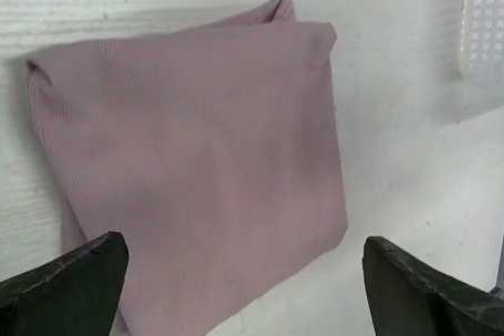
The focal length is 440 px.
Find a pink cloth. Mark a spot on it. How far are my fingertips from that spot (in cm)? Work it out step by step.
Where the fingertips would meet: at (242, 245), depth ≈ 14.9 cm
Pink cloth: at (189, 142), depth ≈ 24.4 cm
Ahead = object depth - fingertip depth = 24.4 - 14.9 = 9.5 cm
Right of the fingertips ≈ -3.3 cm
Down from the fingertips ≈ -4.7 cm
Distance = √(ahead² + right² + down²) = √(9.5² + (-3.3)² + (-4.7)²) = 11.1 cm
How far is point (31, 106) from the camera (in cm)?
19.8
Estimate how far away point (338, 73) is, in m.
0.349
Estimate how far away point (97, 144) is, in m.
0.218
